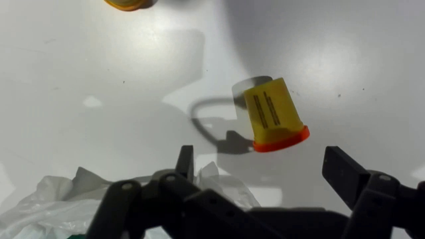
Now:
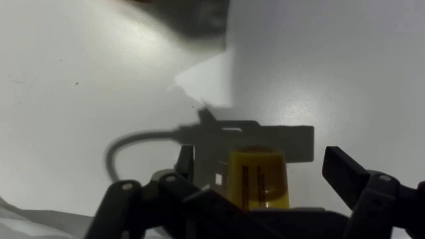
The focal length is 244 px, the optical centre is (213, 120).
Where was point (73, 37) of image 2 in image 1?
[113, 47]
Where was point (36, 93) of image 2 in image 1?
[103, 94]
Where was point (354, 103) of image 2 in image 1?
[332, 19]
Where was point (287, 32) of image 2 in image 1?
out of view
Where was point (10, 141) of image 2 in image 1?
[97, 133]
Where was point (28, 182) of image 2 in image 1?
[117, 158]
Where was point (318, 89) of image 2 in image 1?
[299, 19]
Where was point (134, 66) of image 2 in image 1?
[159, 52]
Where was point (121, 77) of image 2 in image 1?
[153, 63]
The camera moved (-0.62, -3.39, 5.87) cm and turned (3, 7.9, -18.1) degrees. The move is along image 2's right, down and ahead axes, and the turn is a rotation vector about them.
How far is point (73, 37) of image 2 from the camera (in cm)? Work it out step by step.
Match in image 1: (113, 47)
Lens distortion: small
Without the rotation = (113, 47) rotated by (-3, -7.9, 18.1) degrees = (102, 23)
Shift in x = 102 - 73 = 29 px
Pixels from centre = 102 - 213 = -111 px
Depth = (focal length * move right - pixels from centre * move ahead) / shift = (244 * (-0.62) - (-111) * 5.87) / 29 = (-151.28 - (-651.57)) / 29 = 500.29 / 29 = 17.3 cm
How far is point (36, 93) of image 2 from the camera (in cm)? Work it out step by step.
Match in image 1: (103, 94)
Lens distortion: small
Without the rotation = (103, 94) rotated by (-3, -7.9, 18.1) degrees = (74, 65)
Shift in x = 74 - 36 = 38 px
Pixels from centre = 74 - 213 = -139 px
Depth = (focal length * move right - pixels from centre * move ahead) / shift = (244 * (-0.62) - (-139) * 5.87) / 38 = (-151.28 - (-815.93)) / 38 = 664.65 / 38 = 17.5 cm
